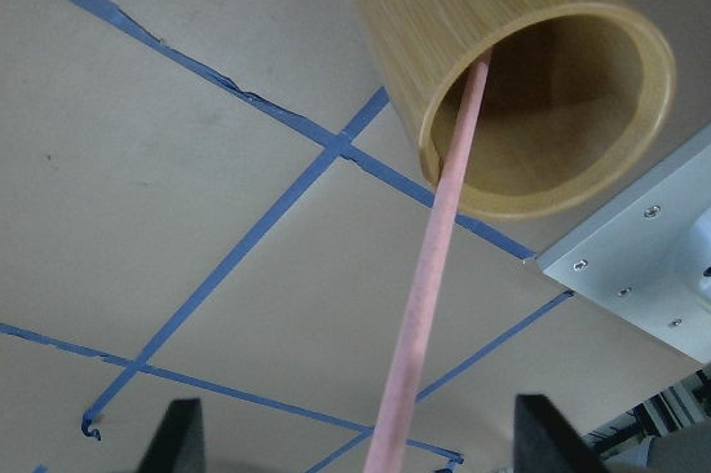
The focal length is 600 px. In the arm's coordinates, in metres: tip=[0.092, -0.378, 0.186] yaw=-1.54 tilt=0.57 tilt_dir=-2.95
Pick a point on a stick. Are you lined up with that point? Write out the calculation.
Stick: pixel (382, 471)
Spot straight below the gripper: (355, 416)
Offset right in the image ≈ 0.004 m
Offset up in the image ≈ 0.001 m
Image right, in the arm's axes = (cos(yaw), sin(yaw)) = (cos(-1.54), sin(-1.54)) = (0.031, -1.000)
Image up, in the arm's axes = (-sin(yaw), cos(yaw)) = (1.000, 0.031)
Move = offset right · image right + offset up · image up = 0.004 · (0.031, -1.000) + 0.001 · (1.000, 0.031) = (0.001, -0.004) m
Goal = tip + move = (0.092, -0.378) + (0.001, -0.004) = (0.093, -0.382) m
Distance to move = √(0.001² + (-0.004)²) = 0.004 m
Lined up (within 0.02 m)? 0.004 < 0.02, so yes
